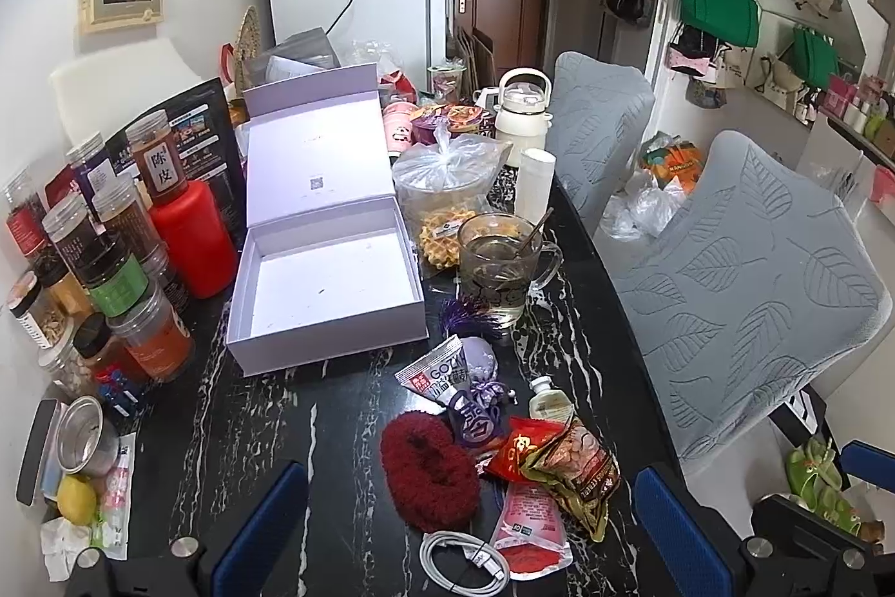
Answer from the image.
Turn the image a quarter turn counterclockwise. Which of the fluffy dark red scrunchie or the white kettle would then be further left?
(A) the fluffy dark red scrunchie (B) the white kettle
=> (B) the white kettle
If the fluffy dark red scrunchie and the white kettle swapped places, would the fluffy dark red scrunchie look bigger to the camera afterward?
(A) yes (B) no
=> (B) no
In the OpenGL convention, where the camera looks down the negative z axis, which object has the more negative z value, the white kettle or the fluffy dark red scrunchie?
(A) the white kettle (B) the fluffy dark red scrunchie
=> (A) the white kettle
